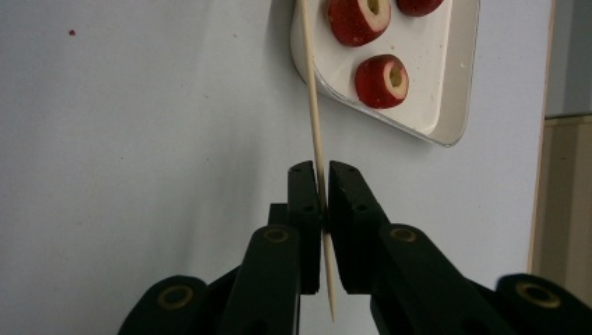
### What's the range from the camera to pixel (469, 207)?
Pixel (469, 207) sits about 257 mm away.

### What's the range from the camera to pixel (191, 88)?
Pixel (191, 88) sits about 116 mm away.

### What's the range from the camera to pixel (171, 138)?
Pixel (171, 138) sits about 111 mm away.

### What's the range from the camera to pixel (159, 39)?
Pixel (159, 39) sits about 108 mm away.

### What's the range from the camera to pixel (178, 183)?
Pixel (178, 183) sits about 113 mm away.

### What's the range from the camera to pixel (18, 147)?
Pixel (18, 147) sits about 86 mm away.

